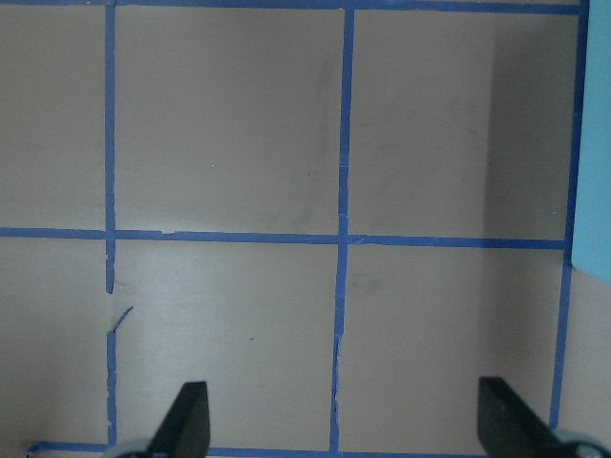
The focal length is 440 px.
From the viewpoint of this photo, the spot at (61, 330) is 19 inches away.
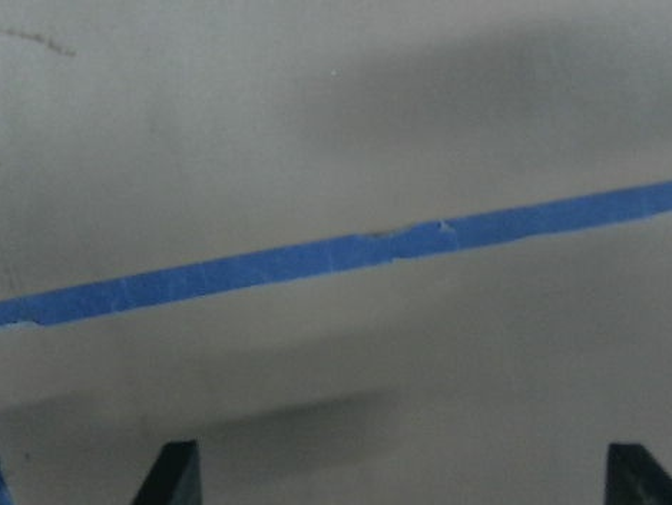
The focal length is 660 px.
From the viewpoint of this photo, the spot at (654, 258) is 8 inches away.
